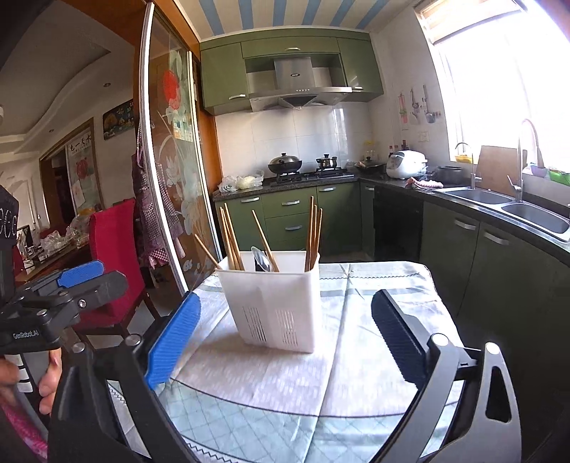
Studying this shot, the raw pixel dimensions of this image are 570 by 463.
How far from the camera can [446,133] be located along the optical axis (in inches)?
45.64

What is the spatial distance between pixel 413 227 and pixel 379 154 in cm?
131.9

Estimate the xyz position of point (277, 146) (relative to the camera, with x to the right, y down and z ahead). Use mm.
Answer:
(-60, -929, 2180)

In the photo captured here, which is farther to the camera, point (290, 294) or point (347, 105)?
point (347, 105)

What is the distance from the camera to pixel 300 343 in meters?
0.309

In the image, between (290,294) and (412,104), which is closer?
(290,294)

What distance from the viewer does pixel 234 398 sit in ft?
0.798

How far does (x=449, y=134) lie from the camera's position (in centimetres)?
114.1

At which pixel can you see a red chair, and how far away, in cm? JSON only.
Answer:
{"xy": [114, 264], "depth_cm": 87.0}

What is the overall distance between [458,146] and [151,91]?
2.047m

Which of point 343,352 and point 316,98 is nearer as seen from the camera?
point 343,352

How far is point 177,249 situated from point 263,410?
1005 mm

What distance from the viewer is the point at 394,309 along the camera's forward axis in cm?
8.8

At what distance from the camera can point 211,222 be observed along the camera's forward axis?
1.736 metres

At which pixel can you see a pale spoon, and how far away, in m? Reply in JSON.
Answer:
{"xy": [262, 259], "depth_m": 0.334}

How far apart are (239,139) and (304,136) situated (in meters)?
0.684

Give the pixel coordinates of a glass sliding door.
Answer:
[171,185]

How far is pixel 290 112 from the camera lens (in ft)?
6.825

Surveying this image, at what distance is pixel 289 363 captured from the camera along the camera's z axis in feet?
0.984

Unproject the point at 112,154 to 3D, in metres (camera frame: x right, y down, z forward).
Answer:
(-2.180, -1.030, 2.032)
